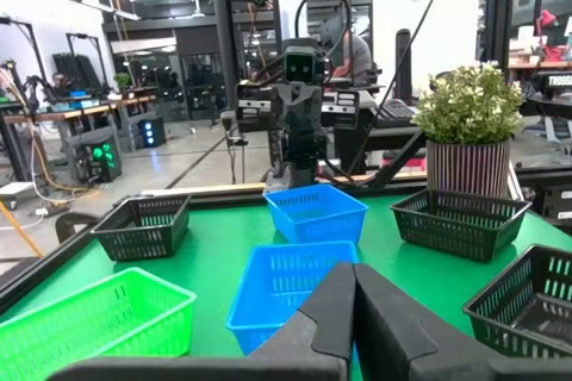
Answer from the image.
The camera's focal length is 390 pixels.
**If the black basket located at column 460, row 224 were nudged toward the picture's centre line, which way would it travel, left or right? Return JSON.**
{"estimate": "left"}

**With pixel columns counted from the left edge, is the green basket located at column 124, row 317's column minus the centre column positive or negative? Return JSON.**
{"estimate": "negative"}

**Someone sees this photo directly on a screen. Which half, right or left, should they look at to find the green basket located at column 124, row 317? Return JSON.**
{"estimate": "left"}

